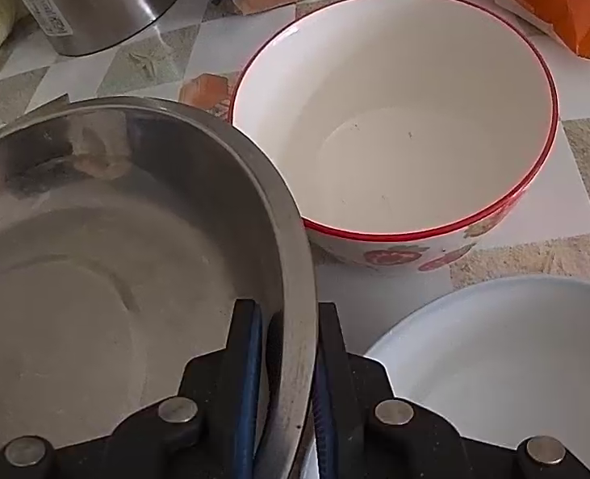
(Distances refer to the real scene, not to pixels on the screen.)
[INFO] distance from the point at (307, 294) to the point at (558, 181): 0.142 m
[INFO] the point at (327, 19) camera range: 0.188 m
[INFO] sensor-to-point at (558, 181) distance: 0.193 m
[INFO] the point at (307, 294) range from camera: 0.113 m
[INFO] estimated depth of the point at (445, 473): 0.066 m
